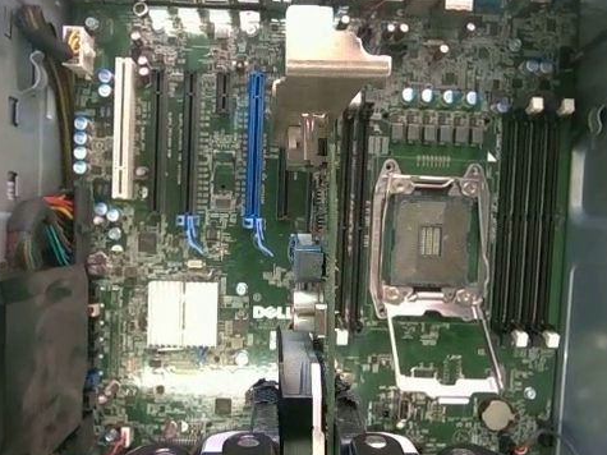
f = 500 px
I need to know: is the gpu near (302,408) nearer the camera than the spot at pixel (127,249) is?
yes
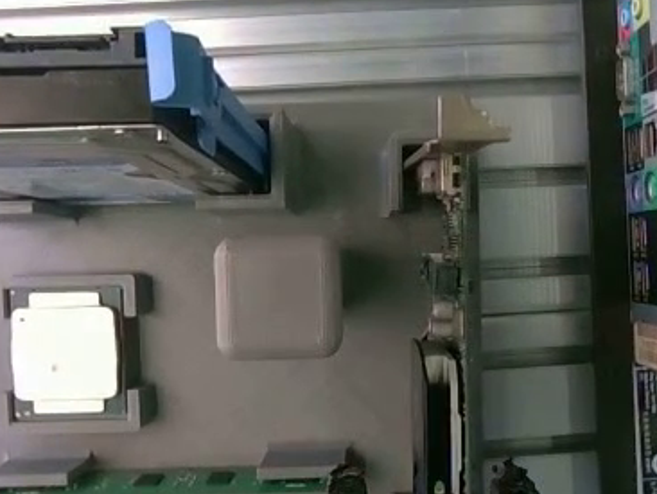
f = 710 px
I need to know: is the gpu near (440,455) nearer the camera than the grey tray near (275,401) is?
yes
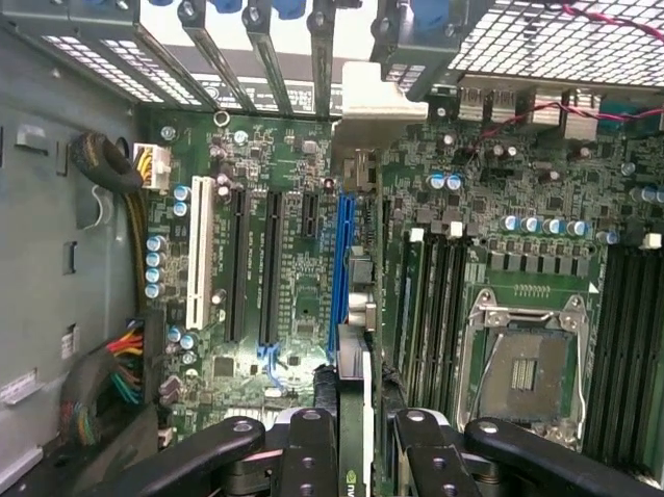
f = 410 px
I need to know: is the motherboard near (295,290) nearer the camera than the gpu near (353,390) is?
no
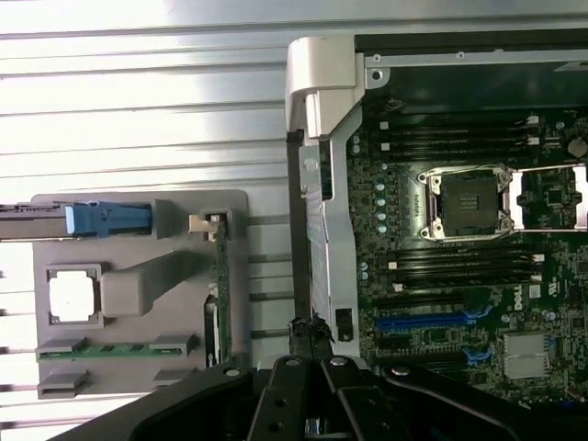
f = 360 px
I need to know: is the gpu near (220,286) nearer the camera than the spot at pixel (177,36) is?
yes
